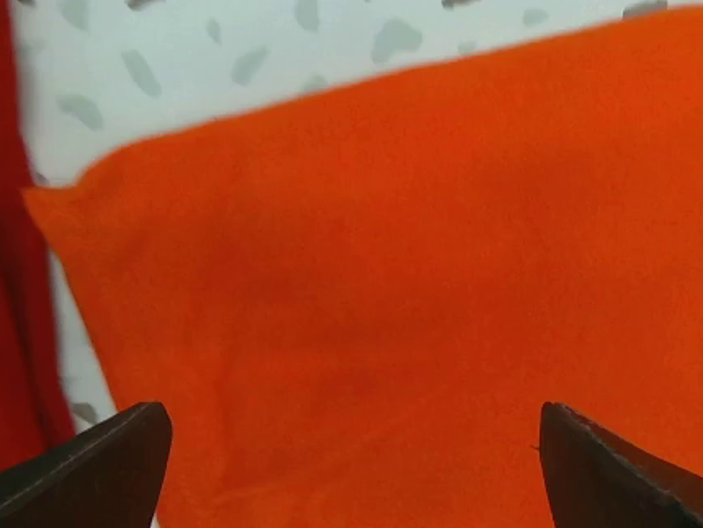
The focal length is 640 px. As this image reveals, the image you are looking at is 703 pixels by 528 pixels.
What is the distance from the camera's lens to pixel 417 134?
0.259m

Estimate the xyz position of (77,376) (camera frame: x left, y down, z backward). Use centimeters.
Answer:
(11.2, 4.6, -26.4)

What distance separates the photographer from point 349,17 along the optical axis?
260 mm

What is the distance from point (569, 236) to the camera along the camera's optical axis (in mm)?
266

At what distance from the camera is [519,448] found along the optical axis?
27.4cm

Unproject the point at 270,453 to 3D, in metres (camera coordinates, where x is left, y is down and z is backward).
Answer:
(0.034, 0.080, -0.265)

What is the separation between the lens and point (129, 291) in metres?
0.258

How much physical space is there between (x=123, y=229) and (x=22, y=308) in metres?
0.049

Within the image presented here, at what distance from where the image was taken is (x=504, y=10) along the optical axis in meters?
0.263

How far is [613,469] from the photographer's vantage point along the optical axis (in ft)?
0.317

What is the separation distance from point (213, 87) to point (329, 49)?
4.8 centimetres

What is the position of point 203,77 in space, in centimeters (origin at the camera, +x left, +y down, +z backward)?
(5.8, -7.3, -25.9)

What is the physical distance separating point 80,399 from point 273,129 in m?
0.136

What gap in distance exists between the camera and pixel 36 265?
9.97 inches

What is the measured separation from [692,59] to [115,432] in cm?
26.3

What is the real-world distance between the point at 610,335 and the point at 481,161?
0.096 meters

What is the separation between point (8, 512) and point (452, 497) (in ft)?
0.722

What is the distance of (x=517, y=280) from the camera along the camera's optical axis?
0.266m
